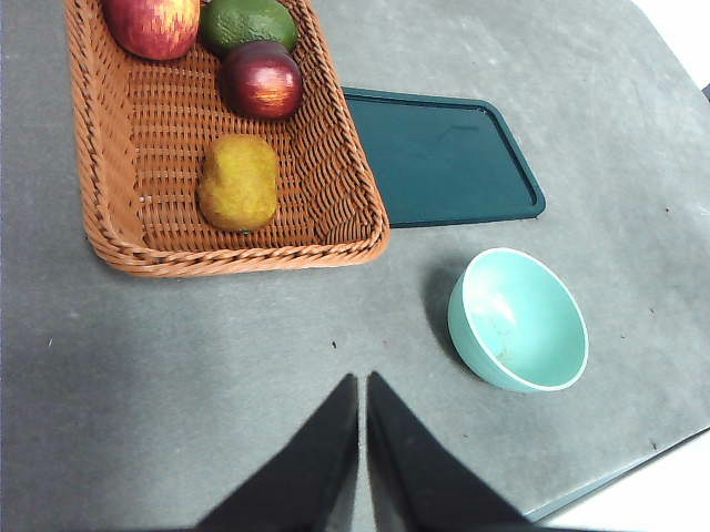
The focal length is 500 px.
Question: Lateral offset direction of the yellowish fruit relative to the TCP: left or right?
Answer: left

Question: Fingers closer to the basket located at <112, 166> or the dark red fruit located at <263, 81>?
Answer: basket

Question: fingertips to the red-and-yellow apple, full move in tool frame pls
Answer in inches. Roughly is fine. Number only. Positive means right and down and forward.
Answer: (-6, -4, 12)

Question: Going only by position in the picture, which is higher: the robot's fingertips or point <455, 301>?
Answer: point <455, 301>

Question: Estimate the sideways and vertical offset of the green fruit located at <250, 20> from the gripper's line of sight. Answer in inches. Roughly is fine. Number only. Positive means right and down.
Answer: (-4, -5)

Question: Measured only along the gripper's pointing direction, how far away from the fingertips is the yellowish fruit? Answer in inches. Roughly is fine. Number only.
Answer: 9

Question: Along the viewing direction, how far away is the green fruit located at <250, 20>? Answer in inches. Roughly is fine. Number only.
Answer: 16

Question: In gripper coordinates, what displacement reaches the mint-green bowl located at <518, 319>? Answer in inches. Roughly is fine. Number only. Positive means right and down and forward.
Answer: (5, 5, 12)

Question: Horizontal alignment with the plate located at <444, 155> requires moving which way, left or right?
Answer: right

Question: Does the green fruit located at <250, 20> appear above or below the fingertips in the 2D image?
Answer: above

